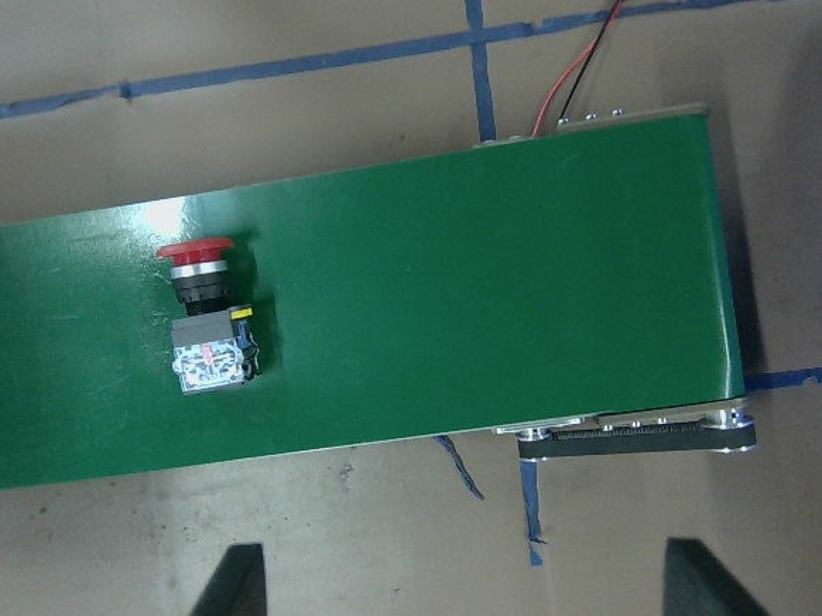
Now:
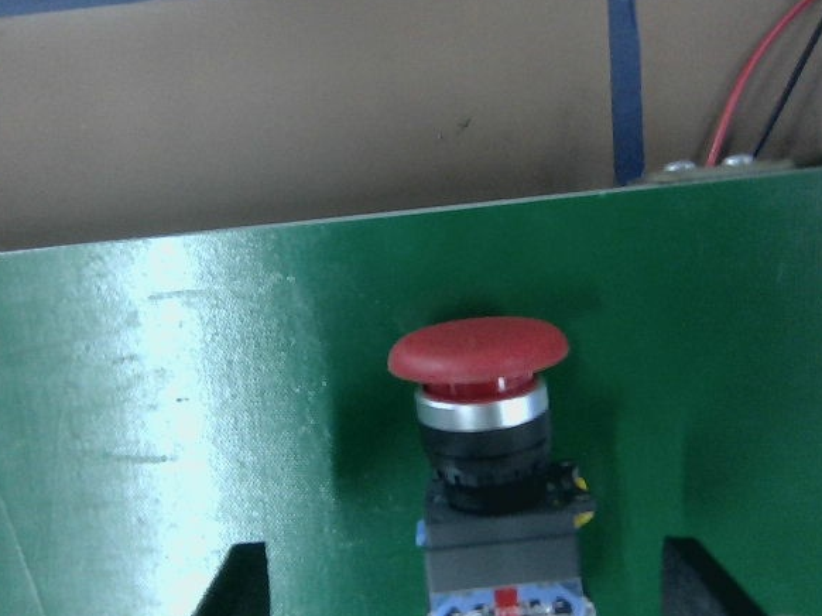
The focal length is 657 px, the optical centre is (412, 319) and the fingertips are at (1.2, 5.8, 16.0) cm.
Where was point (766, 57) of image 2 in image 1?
[560, 89]
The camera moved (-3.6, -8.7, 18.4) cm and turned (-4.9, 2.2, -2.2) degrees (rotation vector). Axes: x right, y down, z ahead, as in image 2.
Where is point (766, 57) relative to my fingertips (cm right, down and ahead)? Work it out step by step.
Match in image 1: (560, 89)
Lens distortion: small
With the camera's turn undone = (560, 89) rotated by (4.9, -2.2, 2.2) degrees = (548, 32)
Shift in x = 548 - 766 = -218 px
Pixels from centre = 548 - 412 = 136 px
Depth = (focal length * move right - pixels from centre * move ahead) / shift = (657 * (-3.6) - 136 * 18.4) / (-218) = (-2365.2 - 2502.4) / (-218) = -4867.6 / (-218) = 22.3 cm
Right of the camera = (x - centre x) * depth / focal length = (766 - 412) * 22.3 / 657 = 12.0 cm
Down from the camera = (y - centre y) * depth / focal length = (57 - 319) * 22.3 / 657 = -8.9 cm
From the fingertips = (right, down, depth) - fingertips = (12.0, -8.9, 22.3) - (1.2, 5.8, 16.0) = (10.8, -14.7, 6.3) cm
Between the fingers? no
